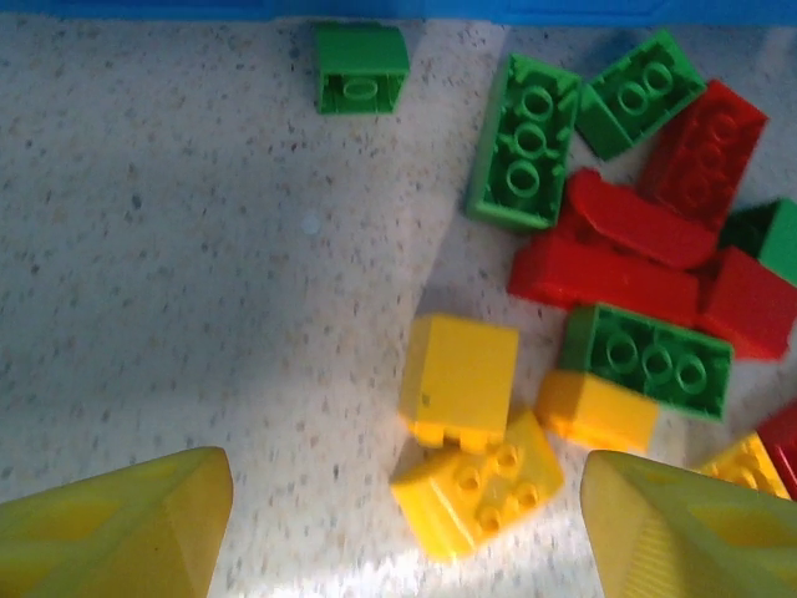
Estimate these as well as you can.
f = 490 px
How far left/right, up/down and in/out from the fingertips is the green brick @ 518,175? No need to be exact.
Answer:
Right: 4 centimeters, up: 3 centimeters, forward: 12 centimeters
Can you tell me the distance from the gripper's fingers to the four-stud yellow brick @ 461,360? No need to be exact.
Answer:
About 7 centimeters
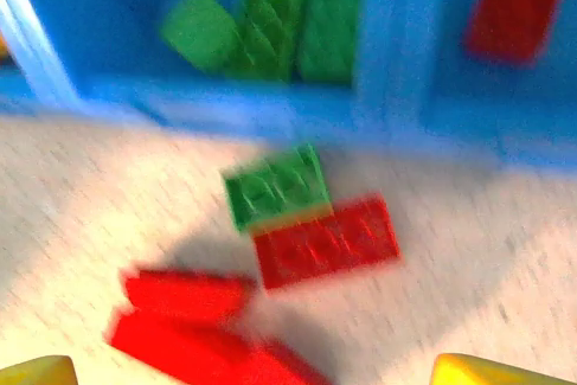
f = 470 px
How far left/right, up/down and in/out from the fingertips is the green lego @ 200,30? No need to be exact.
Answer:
Left: 3 centimeters, up: 5 centimeters, forward: 19 centimeters
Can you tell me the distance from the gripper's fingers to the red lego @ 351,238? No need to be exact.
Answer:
About 13 centimeters
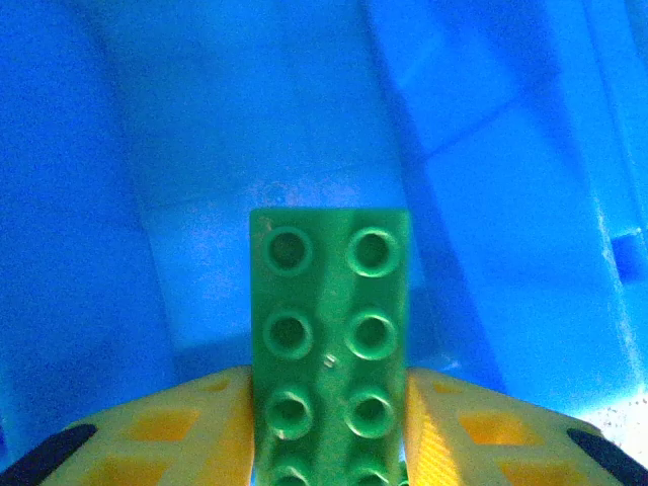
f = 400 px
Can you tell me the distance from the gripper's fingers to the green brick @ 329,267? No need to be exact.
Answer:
About 3 centimeters
